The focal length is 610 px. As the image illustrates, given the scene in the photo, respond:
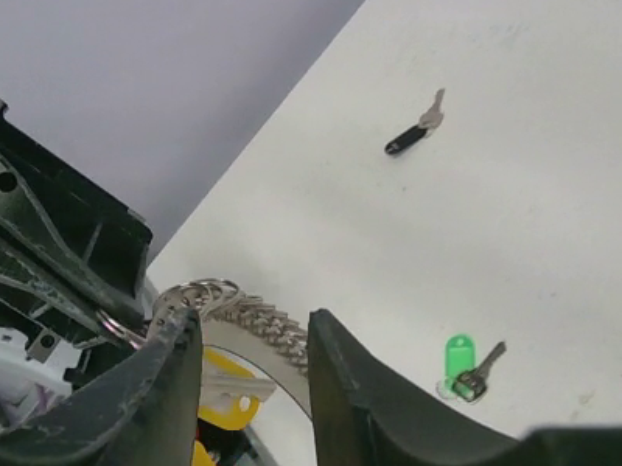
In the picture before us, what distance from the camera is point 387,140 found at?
0.663 meters

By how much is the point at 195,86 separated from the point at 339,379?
776 mm

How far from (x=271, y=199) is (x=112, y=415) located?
65.9 centimetres

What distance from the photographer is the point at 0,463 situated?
0.039 meters

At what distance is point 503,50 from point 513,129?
11.0cm

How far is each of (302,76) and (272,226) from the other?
0.970 ft

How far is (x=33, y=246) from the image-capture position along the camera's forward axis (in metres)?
0.206

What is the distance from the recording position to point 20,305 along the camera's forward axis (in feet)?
0.795

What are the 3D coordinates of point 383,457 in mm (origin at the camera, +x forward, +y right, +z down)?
(65, 8, 24)

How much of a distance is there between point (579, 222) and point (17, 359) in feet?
1.539

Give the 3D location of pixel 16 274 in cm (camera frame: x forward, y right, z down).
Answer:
(20.4, -10.4, 1.4)

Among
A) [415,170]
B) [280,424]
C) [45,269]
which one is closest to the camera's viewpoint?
[45,269]

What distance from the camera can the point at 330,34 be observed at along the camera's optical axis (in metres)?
0.900

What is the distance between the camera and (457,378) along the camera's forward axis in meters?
0.469

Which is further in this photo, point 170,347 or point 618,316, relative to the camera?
point 618,316

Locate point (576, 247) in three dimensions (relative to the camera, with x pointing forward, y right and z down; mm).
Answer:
(473, 199, 11)

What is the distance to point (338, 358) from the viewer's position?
108mm

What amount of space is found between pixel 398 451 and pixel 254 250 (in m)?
0.643

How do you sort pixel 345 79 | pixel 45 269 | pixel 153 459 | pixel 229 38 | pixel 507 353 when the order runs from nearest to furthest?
pixel 153 459 < pixel 45 269 < pixel 507 353 < pixel 345 79 < pixel 229 38

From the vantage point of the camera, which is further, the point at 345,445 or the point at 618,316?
the point at 618,316

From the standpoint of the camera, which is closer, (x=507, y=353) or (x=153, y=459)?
(x=153, y=459)

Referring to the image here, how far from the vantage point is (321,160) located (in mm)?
714

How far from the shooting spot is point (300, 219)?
68.0 cm
